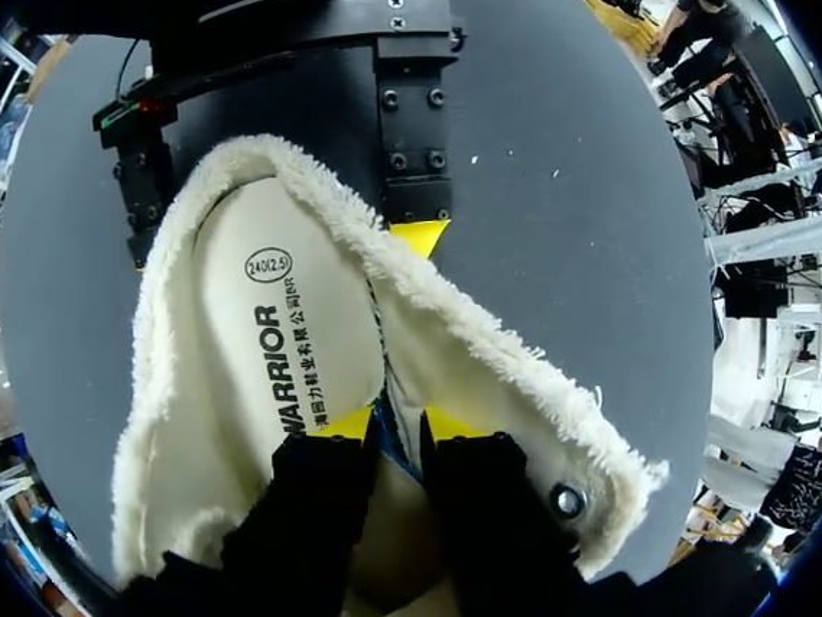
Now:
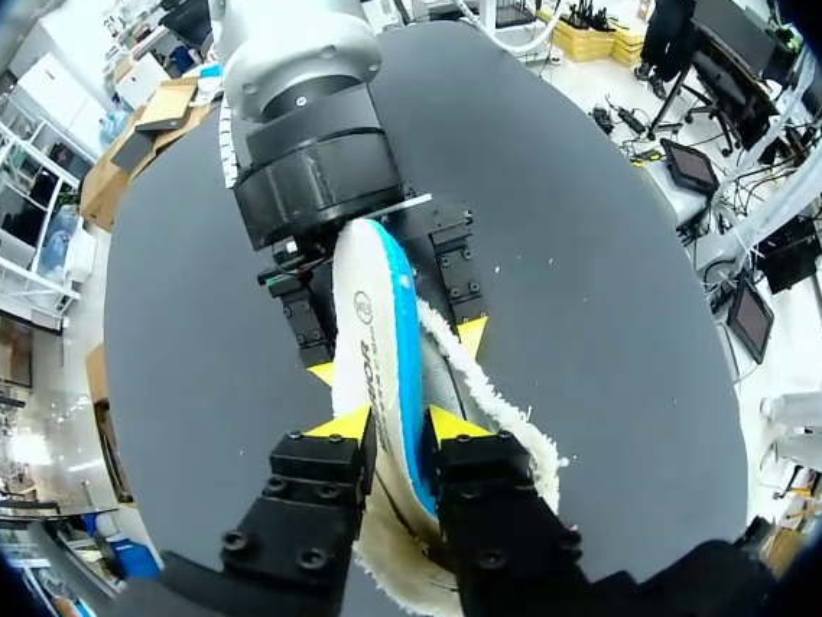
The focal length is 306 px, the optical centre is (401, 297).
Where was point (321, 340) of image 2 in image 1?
[157, 221]
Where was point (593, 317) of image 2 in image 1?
[597, 272]
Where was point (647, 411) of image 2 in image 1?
[630, 418]
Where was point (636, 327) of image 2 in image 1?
[643, 304]
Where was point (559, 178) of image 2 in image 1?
[580, 83]
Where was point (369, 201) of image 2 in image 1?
moved
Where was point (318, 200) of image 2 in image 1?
moved
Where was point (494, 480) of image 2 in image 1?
on the gripper
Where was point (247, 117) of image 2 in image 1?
out of view
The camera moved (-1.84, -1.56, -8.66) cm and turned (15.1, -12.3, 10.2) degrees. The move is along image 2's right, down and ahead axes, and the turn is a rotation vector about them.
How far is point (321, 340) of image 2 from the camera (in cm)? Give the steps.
Same point in image 1: (157, 221)
Lens distortion: too large to triangulate
Estimated depth ≈ 18.8 cm
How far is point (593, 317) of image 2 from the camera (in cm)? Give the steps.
Same point in image 1: (597, 272)
Lens distortion: too large to triangulate
Estimated depth ≈ 19.5 cm
